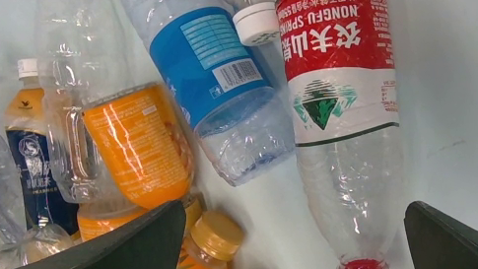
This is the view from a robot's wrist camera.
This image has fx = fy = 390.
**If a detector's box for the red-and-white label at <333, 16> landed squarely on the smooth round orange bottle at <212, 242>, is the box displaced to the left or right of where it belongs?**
left

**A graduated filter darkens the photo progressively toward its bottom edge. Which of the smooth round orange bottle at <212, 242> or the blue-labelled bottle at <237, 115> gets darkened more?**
the smooth round orange bottle

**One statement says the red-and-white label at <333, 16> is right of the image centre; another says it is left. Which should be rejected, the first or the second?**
the second

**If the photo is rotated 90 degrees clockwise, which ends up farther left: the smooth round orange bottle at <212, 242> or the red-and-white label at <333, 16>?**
the smooth round orange bottle

